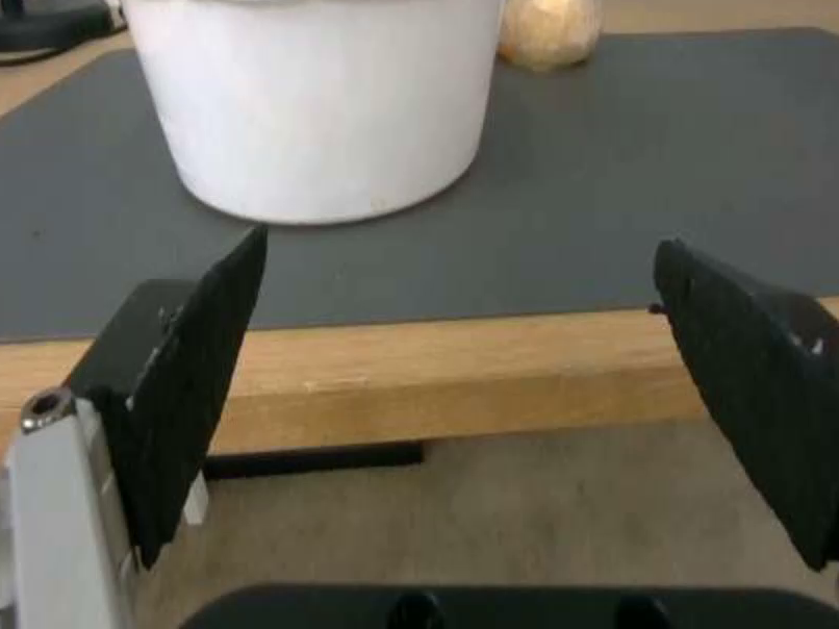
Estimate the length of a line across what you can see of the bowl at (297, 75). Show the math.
True size ~ 18.4 cm
Endpoints: (144, 75), (491, 75)
Size in pixels = 491 - 144 = 347 px
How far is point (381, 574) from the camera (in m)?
0.964
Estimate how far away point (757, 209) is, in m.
0.289
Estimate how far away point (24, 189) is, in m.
0.307
